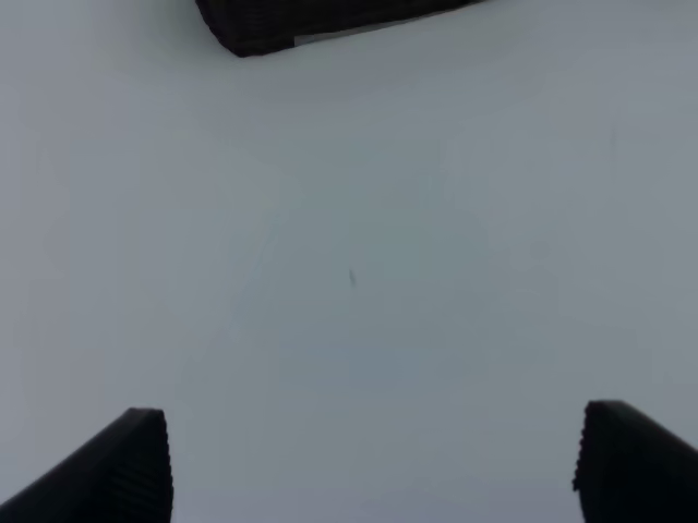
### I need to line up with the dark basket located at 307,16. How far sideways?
Close to 3.5 centimetres to the left.

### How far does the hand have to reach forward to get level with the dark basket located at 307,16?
Roughly 40.9 centimetres.

